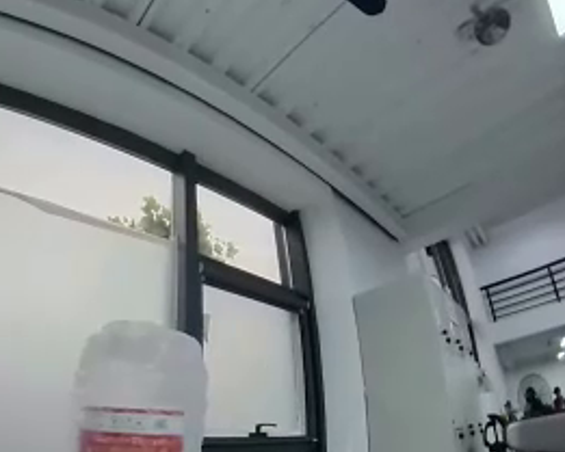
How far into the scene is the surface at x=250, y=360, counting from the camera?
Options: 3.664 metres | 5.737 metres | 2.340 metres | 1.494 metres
1.494 metres
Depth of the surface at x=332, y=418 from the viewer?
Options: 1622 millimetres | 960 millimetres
1622 millimetres
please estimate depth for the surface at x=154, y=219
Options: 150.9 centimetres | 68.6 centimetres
150.9 centimetres
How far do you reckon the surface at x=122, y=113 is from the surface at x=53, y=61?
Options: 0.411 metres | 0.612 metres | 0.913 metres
0.411 metres
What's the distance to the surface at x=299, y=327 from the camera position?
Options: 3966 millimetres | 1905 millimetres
1905 millimetres
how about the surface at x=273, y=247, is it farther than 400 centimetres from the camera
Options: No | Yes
No
